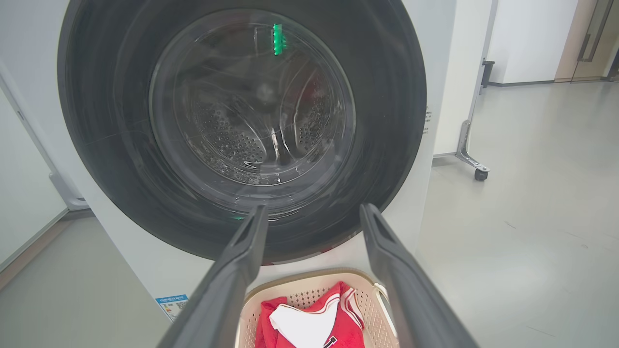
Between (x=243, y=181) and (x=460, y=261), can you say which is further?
(x=460, y=261)

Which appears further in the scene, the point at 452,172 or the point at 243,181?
the point at 452,172

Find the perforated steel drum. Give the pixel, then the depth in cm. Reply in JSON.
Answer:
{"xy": [227, 140], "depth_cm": 41.4}

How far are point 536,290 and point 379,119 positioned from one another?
63.8cm

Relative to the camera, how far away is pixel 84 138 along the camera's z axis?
25.9cm

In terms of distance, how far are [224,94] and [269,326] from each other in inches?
16.68

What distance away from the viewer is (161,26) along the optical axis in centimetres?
26.4

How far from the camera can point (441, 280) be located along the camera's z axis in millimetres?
614

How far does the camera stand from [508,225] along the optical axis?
0.774 meters

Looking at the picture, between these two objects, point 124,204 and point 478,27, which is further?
point 478,27

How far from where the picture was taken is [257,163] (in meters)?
0.441

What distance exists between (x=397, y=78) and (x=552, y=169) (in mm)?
1281

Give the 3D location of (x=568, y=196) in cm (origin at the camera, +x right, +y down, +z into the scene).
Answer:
(101.8, 9.9, 87.4)

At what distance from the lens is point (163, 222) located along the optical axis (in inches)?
14.38

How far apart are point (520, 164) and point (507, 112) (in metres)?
1.022

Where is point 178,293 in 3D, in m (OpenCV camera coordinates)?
(-0.271, 0.254, 0.484)

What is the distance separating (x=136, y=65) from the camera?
279 mm

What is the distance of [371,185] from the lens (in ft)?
1.242
